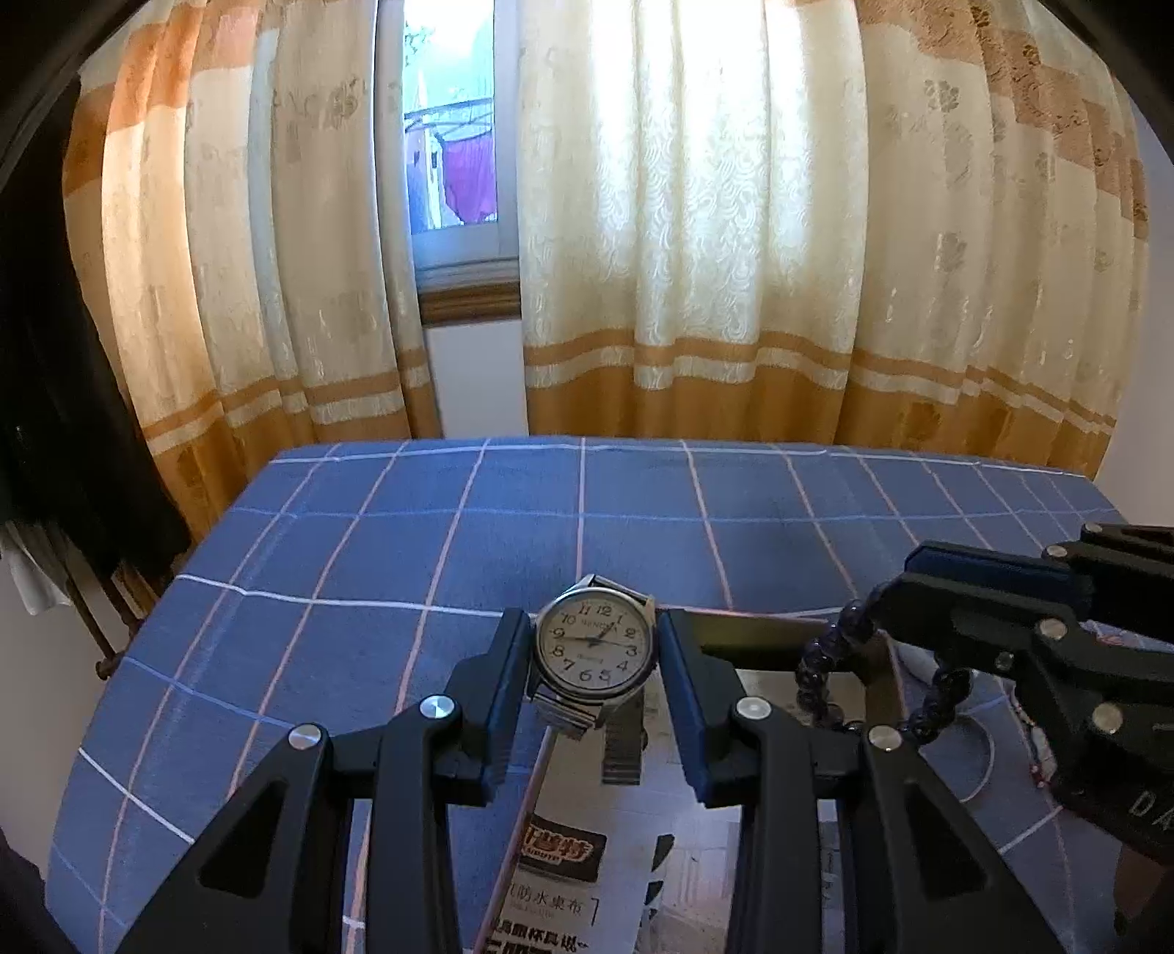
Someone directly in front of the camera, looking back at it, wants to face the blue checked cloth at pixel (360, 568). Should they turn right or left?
Right.
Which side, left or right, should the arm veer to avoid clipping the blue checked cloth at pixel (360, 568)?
Right.
